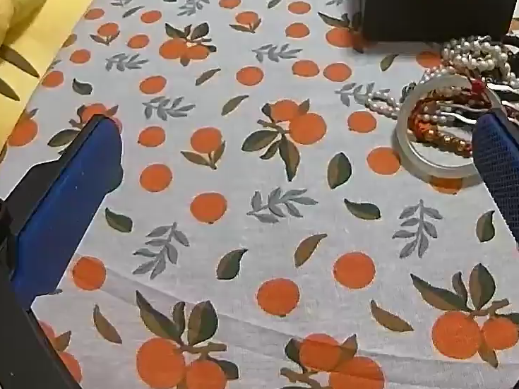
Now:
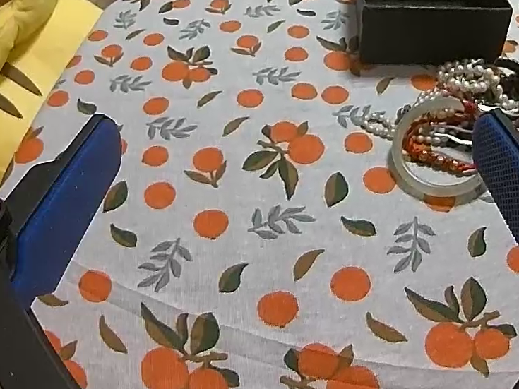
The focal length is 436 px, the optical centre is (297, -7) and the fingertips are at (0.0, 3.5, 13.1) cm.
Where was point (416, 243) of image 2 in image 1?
[423, 227]
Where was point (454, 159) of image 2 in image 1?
[462, 139]
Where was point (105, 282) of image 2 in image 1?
[99, 269]
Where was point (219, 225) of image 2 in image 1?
[217, 209]
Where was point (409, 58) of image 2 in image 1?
[414, 35]
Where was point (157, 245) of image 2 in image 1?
[153, 230]
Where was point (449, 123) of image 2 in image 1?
[456, 101]
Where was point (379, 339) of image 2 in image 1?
[384, 328]
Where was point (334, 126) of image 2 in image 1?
[336, 105]
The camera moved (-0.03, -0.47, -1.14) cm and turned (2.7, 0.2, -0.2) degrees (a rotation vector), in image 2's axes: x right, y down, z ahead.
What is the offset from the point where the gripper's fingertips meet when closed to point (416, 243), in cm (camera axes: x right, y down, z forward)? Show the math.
In image 1: (423, 227)
Lens distortion: too large to triangulate
Depth by eye ≈ 21.2 cm
Right of the camera ≈ 6.8 cm
Down from the camera ≈ 14.2 cm
Offset = (right, down, depth) - fingertips = (6.8, 14.2, 21.2) - (0.0, 3.5, 13.1) = (6.8, 10.7, 8.1) cm
Between the fingers? no
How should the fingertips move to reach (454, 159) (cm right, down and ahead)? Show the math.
In image 1: (462, 139)
Lens distortion: too large to triangulate
Depth by eye ≈ 26.7 cm
Right of the camera ≈ 10.7 cm
Down from the camera ≈ 11.2 cm
Offset = (right, down, depth) - fingertips = (10.7, 11.2, 26.7) - (0.0, 3.5, 13.1) = (10.7, 7.7, 13.6) cm
Between the fingers? no
